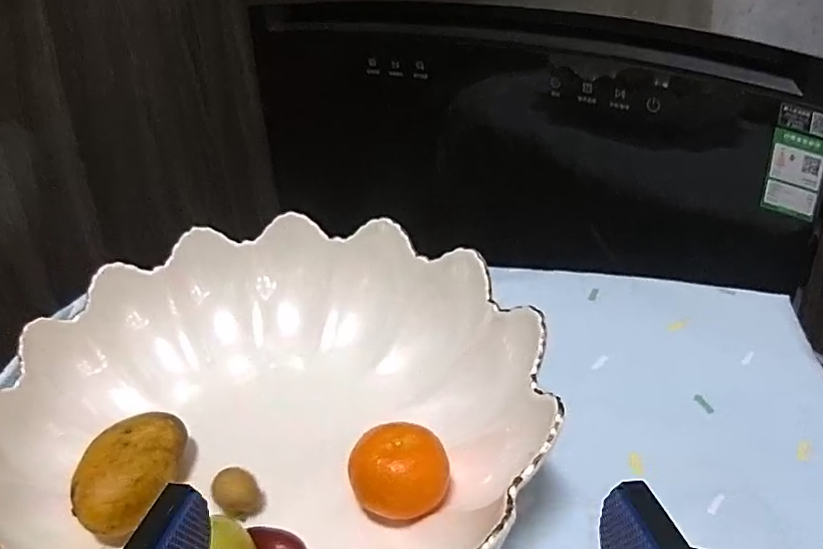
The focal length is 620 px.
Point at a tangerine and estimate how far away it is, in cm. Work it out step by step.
Location: (400, 473)
Edges: (383, 424), (416, 521)
Apparent span = √((416 - 383)² + (521 - 424)²) = 102 px
Actual span ≈ 4.5 cm
Distance from the camera = focal length × actual span / apparent span = 620 × 4.5 / 102 = 27.4 cm
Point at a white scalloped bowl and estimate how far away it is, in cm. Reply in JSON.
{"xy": [274, 334], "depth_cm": 36.6}
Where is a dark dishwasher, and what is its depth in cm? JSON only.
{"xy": [555, 132], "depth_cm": 48.5}
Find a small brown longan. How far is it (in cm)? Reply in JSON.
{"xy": [234, 492], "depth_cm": 26.9}
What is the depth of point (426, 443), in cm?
26.2
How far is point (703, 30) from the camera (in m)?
0.364
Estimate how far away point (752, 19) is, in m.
0.338
